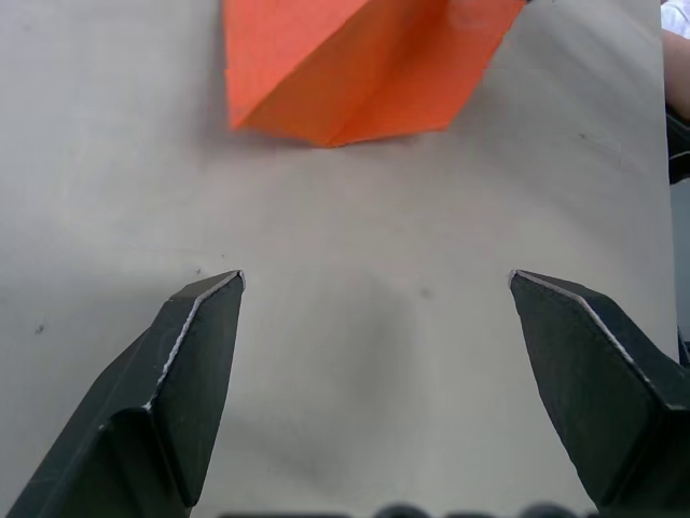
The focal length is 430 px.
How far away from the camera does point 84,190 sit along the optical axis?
0.397 ft

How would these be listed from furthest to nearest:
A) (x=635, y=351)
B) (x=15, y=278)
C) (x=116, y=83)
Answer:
(x=116, y=83) → (x=15, y=278) → (x=635, y=351)

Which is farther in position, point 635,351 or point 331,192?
point 331,192

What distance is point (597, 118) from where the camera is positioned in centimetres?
25.0

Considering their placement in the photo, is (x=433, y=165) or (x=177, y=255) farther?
(x=433, y=165)

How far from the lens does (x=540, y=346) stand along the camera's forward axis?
8.7cm

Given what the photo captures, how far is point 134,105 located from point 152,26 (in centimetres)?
4.0

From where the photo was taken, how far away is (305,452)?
0.109m

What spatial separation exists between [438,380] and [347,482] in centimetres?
4.1

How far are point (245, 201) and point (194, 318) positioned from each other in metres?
0.073

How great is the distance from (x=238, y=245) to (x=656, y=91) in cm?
32.5

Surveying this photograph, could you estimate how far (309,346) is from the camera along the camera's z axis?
12.2cm

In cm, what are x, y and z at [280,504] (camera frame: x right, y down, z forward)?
(-1.6, 5.9, 10.1)

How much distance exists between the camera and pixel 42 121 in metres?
0.126

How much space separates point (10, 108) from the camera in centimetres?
12.4

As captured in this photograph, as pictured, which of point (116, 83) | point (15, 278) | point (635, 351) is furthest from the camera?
point (116, 83)

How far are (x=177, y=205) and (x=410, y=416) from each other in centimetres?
9.4

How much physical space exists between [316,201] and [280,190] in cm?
1.3

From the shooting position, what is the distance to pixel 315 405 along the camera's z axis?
0.379 feet

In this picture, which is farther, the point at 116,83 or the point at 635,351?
the point at 116,83

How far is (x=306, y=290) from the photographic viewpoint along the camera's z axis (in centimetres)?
13.0

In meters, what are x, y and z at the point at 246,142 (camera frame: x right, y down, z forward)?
(-0.034, -0.040, 0.147)

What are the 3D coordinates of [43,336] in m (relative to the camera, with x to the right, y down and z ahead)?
(-0.073, 0.019, 0.101)
